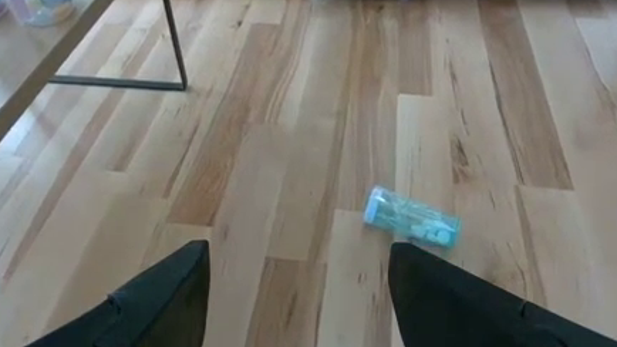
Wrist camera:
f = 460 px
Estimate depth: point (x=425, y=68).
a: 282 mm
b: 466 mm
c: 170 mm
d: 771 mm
b
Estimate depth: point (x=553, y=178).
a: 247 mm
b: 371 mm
b
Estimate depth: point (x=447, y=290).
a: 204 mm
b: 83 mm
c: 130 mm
b
